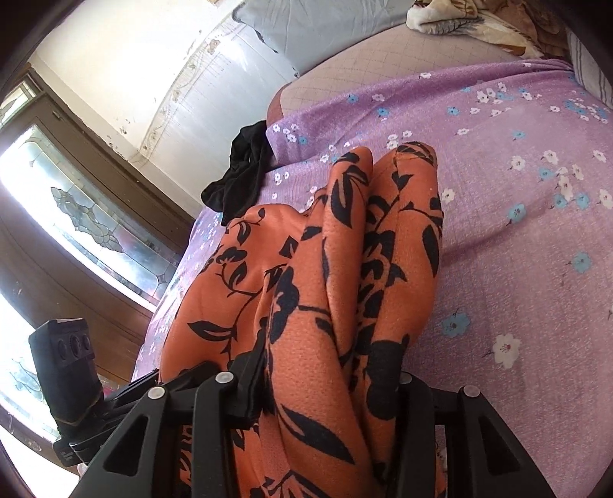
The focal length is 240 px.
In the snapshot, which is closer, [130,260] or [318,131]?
[318,131]

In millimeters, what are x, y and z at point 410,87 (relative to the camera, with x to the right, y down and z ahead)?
(199, -363, 332)

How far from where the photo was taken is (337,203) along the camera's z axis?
0.095 metres

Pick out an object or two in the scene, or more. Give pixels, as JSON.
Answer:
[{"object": "window", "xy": [77, 214]}]

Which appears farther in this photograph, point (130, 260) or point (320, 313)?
point (130, 260)

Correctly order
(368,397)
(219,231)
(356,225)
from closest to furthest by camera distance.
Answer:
(368,397) < (356,225) < (219,231)

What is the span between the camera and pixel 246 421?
66mm

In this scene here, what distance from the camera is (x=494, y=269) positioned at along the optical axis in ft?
0.503

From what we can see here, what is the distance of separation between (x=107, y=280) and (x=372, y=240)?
4.127 feet

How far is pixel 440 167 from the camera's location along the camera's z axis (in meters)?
0.258

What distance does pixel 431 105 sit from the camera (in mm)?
325

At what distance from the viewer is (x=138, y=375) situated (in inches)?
20.10

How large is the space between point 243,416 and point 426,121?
0.469 m

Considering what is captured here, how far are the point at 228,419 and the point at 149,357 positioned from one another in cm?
64.1

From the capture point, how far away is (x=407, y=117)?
0.359 metres

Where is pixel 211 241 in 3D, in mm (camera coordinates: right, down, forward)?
(-300, -85, 671)

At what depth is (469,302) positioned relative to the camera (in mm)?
156

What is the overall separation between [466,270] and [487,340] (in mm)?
66
